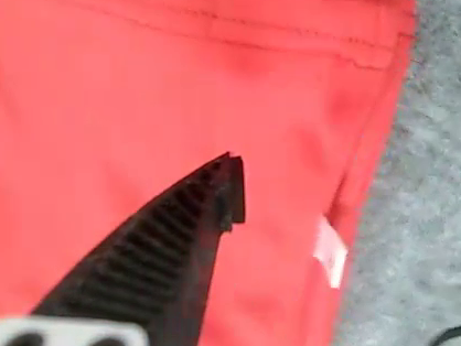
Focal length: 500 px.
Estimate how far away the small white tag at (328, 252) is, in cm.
18.2
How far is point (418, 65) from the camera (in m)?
0.159
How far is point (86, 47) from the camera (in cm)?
16.5
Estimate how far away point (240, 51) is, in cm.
15.6
